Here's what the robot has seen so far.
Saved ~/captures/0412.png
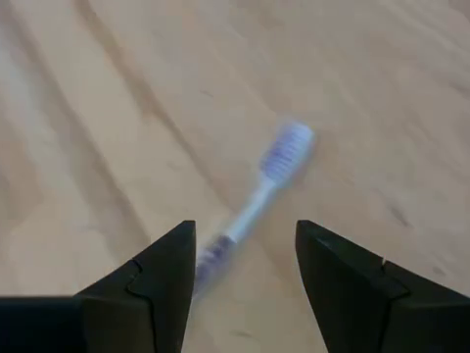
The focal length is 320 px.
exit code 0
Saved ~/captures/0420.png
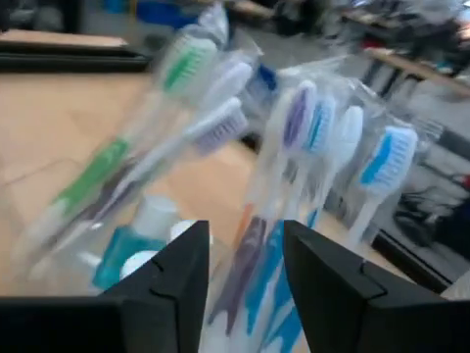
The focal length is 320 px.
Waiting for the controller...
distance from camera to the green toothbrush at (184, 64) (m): 0.16
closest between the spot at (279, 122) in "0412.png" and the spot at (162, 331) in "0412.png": spot at (162, 331) in "0412.png"
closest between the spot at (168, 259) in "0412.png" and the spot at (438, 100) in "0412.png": spot at (168, 259) in "0412.png"
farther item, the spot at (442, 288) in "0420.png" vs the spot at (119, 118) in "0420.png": spot at (119, 118) in "0420.png"
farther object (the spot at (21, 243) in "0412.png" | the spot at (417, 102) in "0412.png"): spot at (21, 243) in "0412.png"
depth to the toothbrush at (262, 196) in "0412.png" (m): 0.17
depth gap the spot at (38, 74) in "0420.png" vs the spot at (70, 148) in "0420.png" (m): 0.11
